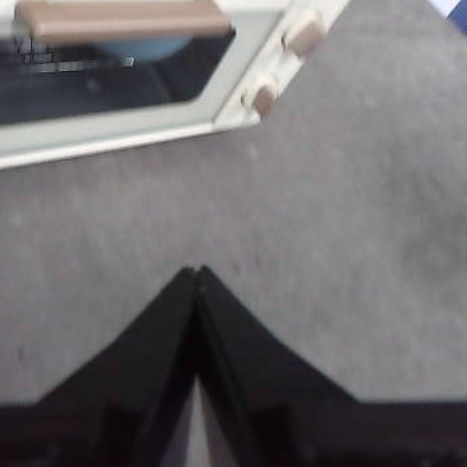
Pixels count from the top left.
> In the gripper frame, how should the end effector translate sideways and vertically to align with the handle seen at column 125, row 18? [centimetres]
4.2 cm left, 2.6 cm up
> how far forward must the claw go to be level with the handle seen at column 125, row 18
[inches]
10.2 in
